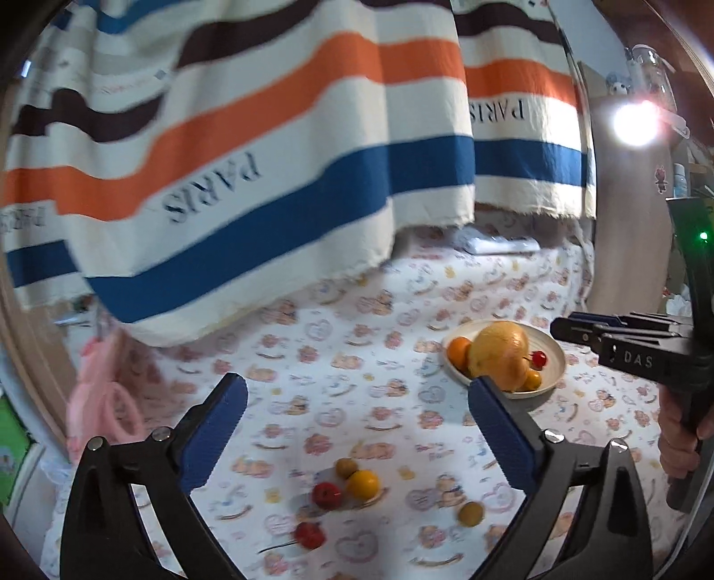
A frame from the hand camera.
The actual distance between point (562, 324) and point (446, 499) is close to 18.2 centimetres.
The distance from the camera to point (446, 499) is 19.0 centimetres.
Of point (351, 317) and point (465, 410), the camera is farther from point (351, 317).
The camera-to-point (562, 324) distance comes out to 17.1 centimetres.
